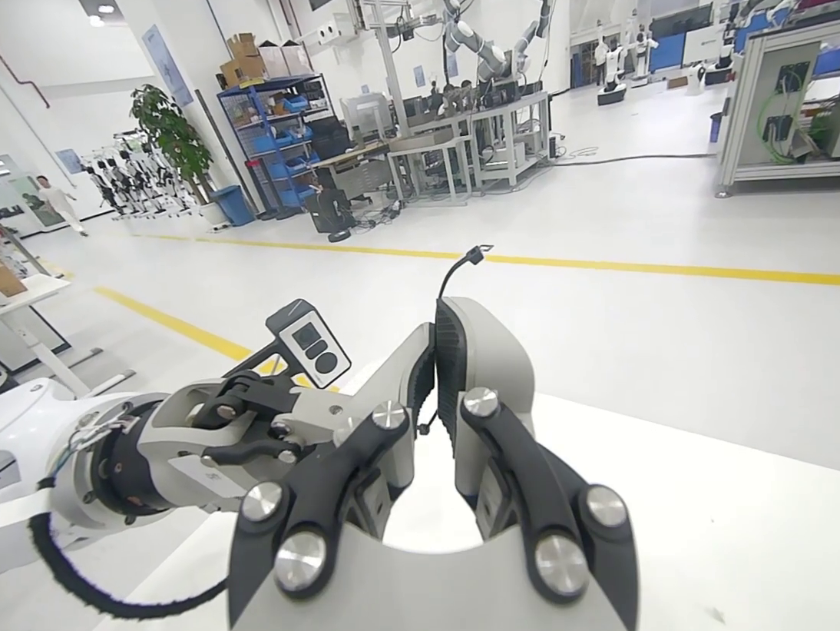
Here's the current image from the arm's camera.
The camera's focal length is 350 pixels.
Q: I'm wondering whether the potted plant at (157, 113) is less wide than 1 m. Answer in JSON.
A: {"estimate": true}
